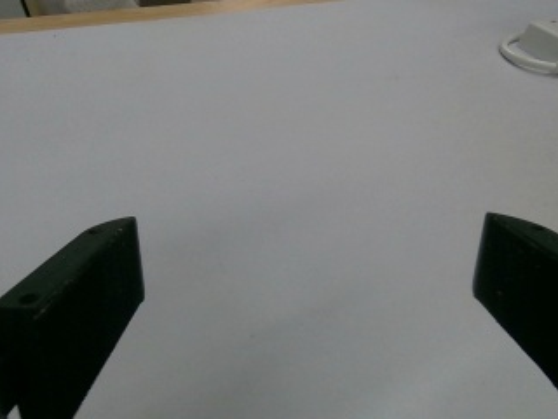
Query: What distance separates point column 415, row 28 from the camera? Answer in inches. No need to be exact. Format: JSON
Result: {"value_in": 16}
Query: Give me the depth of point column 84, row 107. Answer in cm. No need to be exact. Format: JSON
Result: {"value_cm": 26}
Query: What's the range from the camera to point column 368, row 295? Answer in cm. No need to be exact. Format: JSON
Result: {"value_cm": 18}
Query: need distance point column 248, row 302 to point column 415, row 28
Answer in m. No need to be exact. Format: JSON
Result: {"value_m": 0.37}
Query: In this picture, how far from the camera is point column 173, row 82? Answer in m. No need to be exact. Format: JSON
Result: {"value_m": 0.29}
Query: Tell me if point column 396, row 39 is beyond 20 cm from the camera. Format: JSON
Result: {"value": true}
